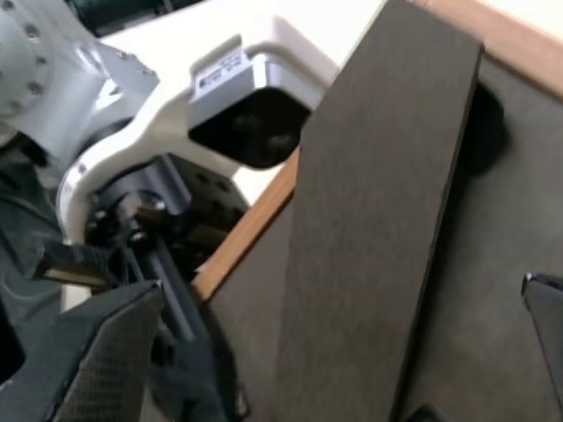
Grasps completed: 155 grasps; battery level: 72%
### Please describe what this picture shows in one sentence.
The picture shows a long, dark, flat panel above a grey surface with a wooden edge, with robotic equipment at the left and gripper jaws at the lower edges.

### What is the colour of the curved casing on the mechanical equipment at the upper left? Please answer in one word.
White

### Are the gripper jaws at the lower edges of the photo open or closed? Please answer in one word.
Open

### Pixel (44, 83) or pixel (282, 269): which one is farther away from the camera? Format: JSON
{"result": "pixel (44, 83)"}

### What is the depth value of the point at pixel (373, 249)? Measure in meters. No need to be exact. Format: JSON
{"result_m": 0.13}

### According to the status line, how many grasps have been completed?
155 grasps

